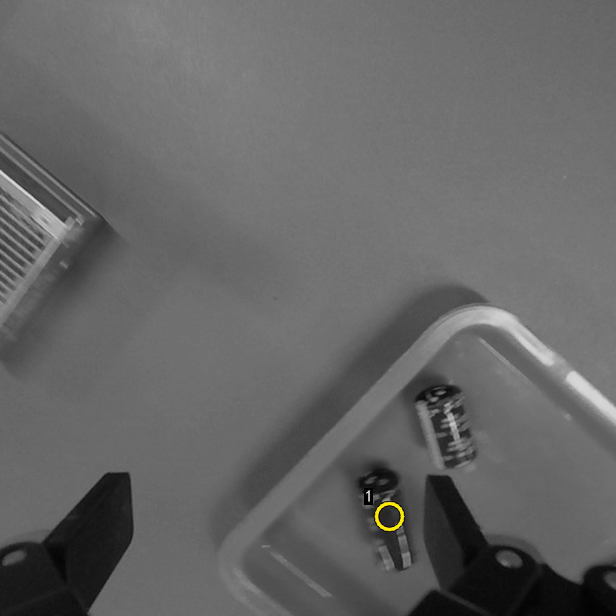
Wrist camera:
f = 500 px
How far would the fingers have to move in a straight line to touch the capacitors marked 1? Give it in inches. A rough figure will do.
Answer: 7
